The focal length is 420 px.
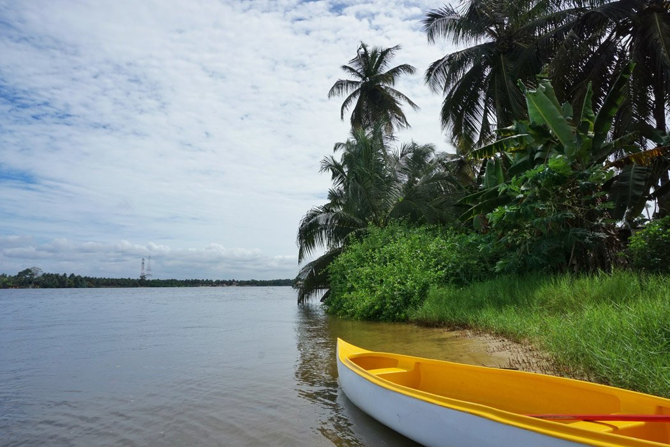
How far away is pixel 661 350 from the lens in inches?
165

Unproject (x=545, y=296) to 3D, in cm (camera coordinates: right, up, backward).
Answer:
(397, -138, -793)

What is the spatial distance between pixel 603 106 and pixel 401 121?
16.3m

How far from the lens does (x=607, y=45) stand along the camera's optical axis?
13.3 meters

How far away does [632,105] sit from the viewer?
12703 mm

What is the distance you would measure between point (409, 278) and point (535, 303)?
15.5ft

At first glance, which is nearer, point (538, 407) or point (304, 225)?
point (538, 407)

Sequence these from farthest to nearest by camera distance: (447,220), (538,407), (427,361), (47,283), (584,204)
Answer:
(47,283), (447,220), (584,204), (427,361), (538,407)

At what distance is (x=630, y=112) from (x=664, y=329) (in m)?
10.5

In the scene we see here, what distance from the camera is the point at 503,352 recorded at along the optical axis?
6617 mm

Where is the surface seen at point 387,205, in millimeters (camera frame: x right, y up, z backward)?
(2129, 735, -16984)

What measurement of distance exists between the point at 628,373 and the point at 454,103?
1390cm

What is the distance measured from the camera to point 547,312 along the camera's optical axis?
24.0 ft

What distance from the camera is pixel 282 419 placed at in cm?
464

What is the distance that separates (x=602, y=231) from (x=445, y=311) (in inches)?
160

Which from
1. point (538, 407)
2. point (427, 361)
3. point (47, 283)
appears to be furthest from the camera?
point (47, 283)

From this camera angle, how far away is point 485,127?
53.4 feet

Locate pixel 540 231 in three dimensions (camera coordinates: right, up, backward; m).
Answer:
(5.06, -0.20, -10.32)

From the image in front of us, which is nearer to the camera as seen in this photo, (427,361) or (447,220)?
(427,361)

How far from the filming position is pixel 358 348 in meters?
5.80

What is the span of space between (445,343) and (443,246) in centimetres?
542

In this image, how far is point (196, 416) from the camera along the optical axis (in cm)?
483

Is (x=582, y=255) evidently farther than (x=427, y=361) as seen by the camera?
Yes
